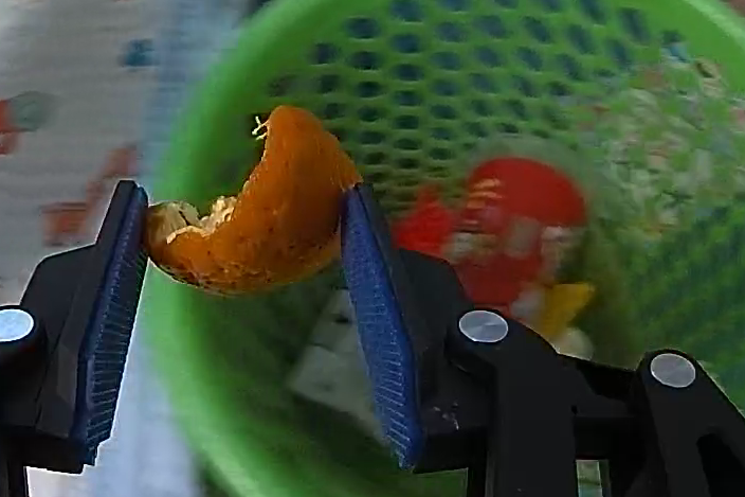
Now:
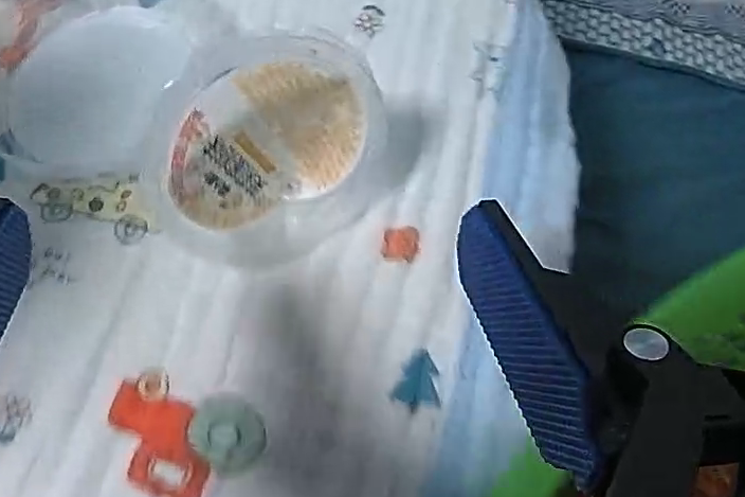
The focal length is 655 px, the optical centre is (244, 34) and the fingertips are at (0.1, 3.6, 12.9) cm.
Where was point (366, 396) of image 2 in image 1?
[110, 69]
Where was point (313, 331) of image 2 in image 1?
[76, 42]
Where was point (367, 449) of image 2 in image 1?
[112, 97]
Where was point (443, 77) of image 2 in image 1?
out of view
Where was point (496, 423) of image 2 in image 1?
[195, 69]
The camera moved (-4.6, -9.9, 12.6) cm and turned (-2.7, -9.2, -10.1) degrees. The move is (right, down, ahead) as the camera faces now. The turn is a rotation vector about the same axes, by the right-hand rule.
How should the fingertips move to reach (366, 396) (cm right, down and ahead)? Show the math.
Match in image 1: (110, 69)
Lens distortion: too large to triangulate
Depth by eye ~ 15.1 cm
Right of the camera ~ 3.2 cm
Down from the camera ~ 9.5 cm
From the fingertips = (right, down, depth) - fingertips = (3.2, 9.5, 15.1) - (0.1, 3.6, 12.9) = (3.1, 5.9, 2.2) cm
Between the fingers? no
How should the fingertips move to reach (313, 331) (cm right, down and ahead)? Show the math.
Match in image 1: (76, 42)
Lens distortion: large, but it mostly cancels out here
With the camera's turn undone = (76, 42) rotated by (2.7, 9.2, 10.1) degrees = (188, -8)
Disparity in y = -8 - 331 = -339 px
Pixels from centre = -8 - 34 = -42 px
Depth = (focal length * move down - pixels from centre * move ahead) / disparity = (655 * (-9.9) - (-42) * 12.6) / (-339) = (-6484.5 - (-529.2)) / (-339) = -5955.3 / (-339) = 17.6 cm
Right of the camera ~ 2.0 cm
Down from the camera ~ 8.6 cm
From the fingertips = (right, down, depth) - fingertips = (2.0, 8.6, 17.6) - (0.1, 3.6, 12.9) = (1.9, 5.0, 4.7) cm
Between the fingers? no
